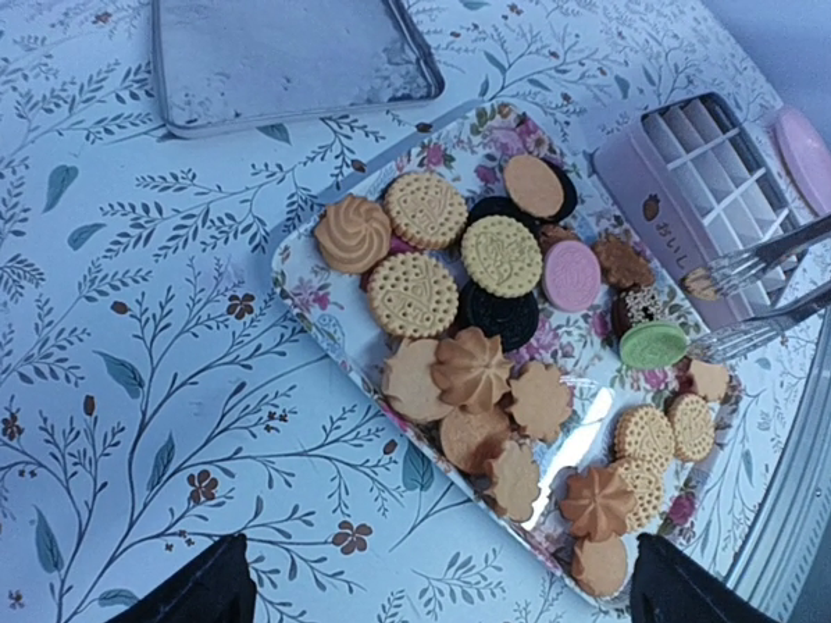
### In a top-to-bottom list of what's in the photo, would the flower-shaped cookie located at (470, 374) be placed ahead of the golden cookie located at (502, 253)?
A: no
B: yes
A

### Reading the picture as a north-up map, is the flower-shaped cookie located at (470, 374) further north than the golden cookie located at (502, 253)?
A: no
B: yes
A

